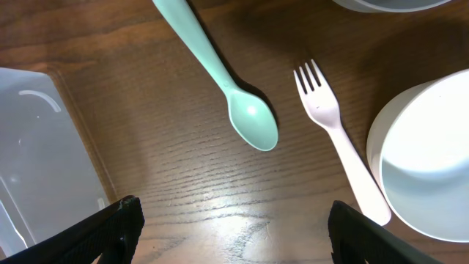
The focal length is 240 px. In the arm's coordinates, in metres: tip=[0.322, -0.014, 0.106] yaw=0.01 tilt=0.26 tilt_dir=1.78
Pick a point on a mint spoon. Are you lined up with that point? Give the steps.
Mint spoon: at (251, 116)
Spot straight below the gripper: (240, 147)
Gap right in the image ≈ 0.010 m
Gap up in the image ≈ 0.029 m
Image right, in the arm's axes = (cos(yaw), sin(yaw)) = (cos(0.01), sin(0.01)) = (1.000, 0.010)
Image up, in the arm's axes = (-sin(yaw), cos(yaw)) = (-0.010, 1.000)
Move = gap right × image right + gap up × image up = 0.010 × (1.000, 0.010) + 0.029 × (-0.010, 1.000) = (0.010, 0.029) m
Goal = tip + move = (0.322, -0.014) + (0.010, 0.029) = (0.332, 0.015) m
Distance to move = √(0.010² + 0.029²) = 0.031 m
Lined up (within 0.02 m)? 0.031 ≥ 0.02, so no
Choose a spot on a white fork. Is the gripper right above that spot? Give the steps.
White fork: at (318, 98)
Spot straight below the gripper: (240, 147)
Gap right in the image ≈ 0.064 m
Gap up in the image ≈ 0.043 m
Image right, in the arm's axes = (cos(yaw), sin(yaw)) = (cos(0.01), sin(0.01)) = (1.000, 0.010)
Image up, in the arm's axes = (-sin(yaw), cos(yaw)) = (-0.010, 1.000)
Move = gap right × image right + gap up × image up = 0.064 × (1.000, 0.010) + 0.043 × (-0.010, 1.000) = (0.064, 0.044) m
Goal = tip + move = (0.322, -0.014) + (0.064, 0.044) = (0.386, 0.030) m
Distance to move = √(0.064² + 0.044²) = 0.078 m
Lined up (within 0.02 m)? 0.078 ≥ 0.02, so no
